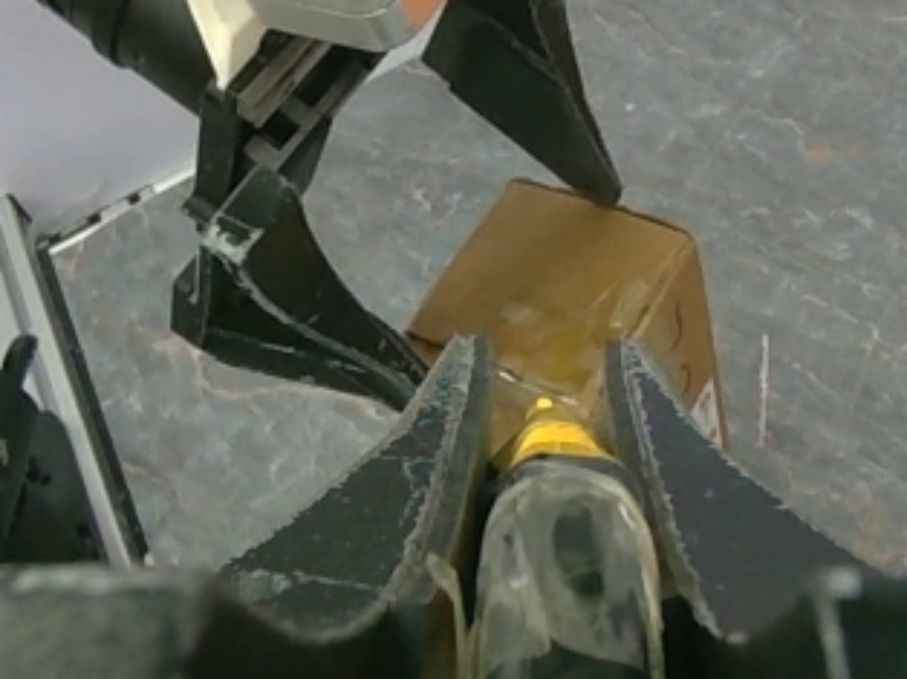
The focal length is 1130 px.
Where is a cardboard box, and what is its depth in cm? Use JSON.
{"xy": [556, 278], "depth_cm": 35.4}
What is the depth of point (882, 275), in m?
0.616
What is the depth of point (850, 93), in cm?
71.2
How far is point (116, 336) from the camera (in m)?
0.692
